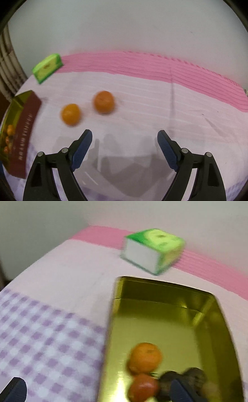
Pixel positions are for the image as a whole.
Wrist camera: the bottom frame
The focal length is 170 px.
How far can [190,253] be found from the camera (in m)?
0.50

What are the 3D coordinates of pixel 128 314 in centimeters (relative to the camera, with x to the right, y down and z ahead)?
(0.7, 2.0, 27.7)

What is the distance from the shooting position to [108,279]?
1.121 feet

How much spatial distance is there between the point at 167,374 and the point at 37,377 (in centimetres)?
16.2

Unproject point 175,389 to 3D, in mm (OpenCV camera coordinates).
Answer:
(35, 55, 97)

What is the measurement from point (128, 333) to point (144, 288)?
0.08m

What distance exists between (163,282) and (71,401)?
21.9 cm

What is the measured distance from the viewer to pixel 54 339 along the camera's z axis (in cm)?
22.5

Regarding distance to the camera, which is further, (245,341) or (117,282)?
(245,341)

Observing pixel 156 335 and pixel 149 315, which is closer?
pixel 156 335

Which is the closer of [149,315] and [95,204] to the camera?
[149,315]

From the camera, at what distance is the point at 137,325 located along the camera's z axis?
26.4 centimetres

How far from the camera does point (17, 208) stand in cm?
59.5

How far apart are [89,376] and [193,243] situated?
491 millimetres

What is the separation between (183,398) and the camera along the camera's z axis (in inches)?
3.32

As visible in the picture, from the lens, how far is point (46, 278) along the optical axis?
325 millimetres

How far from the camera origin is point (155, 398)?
0.18 metres
